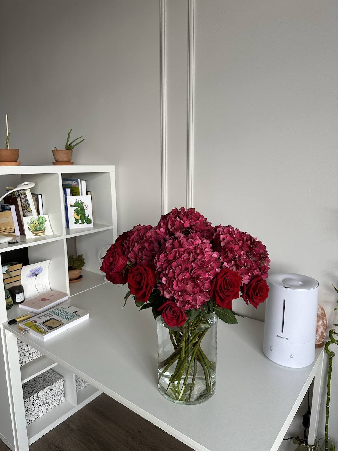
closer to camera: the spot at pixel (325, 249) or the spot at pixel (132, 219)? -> the spot at pixel (325, 249)
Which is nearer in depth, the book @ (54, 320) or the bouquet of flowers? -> the bouquet of flowers
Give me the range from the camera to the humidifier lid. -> 1.38 meters
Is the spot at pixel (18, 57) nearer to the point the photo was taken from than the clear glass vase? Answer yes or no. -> no
